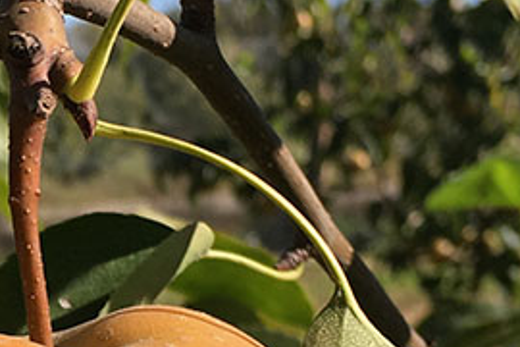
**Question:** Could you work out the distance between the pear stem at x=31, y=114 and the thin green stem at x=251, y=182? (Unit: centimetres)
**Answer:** About 3 centimetres.

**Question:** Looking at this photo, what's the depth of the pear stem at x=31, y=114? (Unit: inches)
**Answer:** 10 inches.

